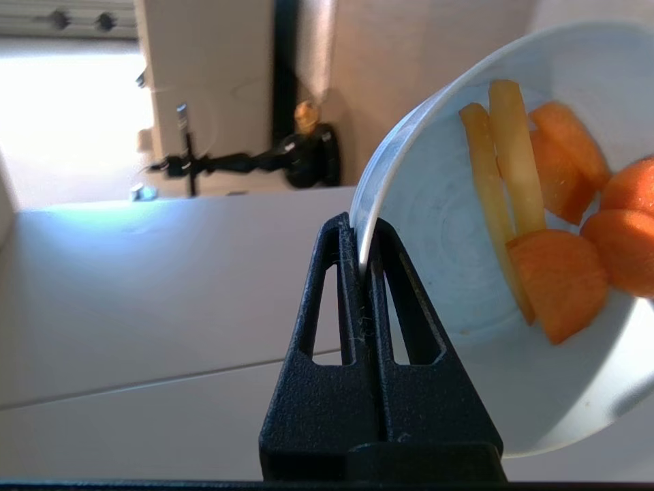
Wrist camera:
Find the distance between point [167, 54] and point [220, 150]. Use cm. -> 47.6
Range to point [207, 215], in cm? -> 66.4
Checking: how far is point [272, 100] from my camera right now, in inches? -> 83.7
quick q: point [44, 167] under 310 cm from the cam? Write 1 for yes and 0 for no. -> 1
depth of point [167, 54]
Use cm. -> 183.6
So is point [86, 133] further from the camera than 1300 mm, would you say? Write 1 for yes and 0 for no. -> 1
